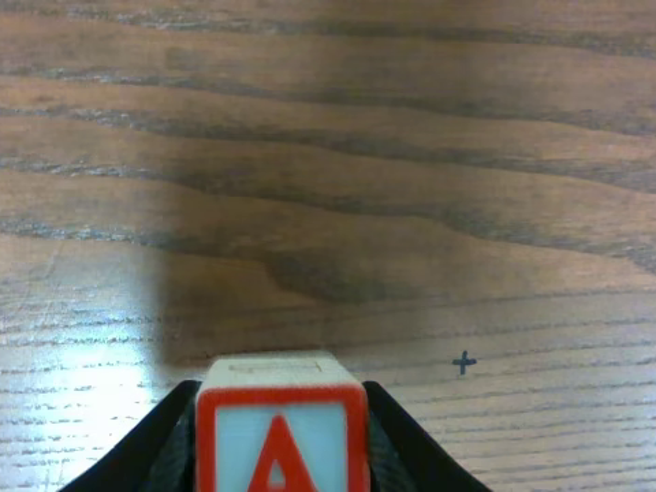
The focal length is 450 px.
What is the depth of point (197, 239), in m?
0.104
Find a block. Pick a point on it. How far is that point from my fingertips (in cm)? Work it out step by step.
Where the fingertips would meet: at (270, 403), depth ≈ 9.5 cm
Block: at (282, 414), depth ≈ 7.7 cm
Ahead = object depth - fingertip depth = 7.7 - 9.5 = -1.8 cm
Right of the fingertips ≈ 0.2 cm
Down from the fingertips ≈ -0.4 cm
Distance = √(ahead² + right² + down²) = √((-1.8)² + 0.2² + (-0.4)²) = 1.9 cm
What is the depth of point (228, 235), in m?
0.104
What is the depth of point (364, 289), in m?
0.108
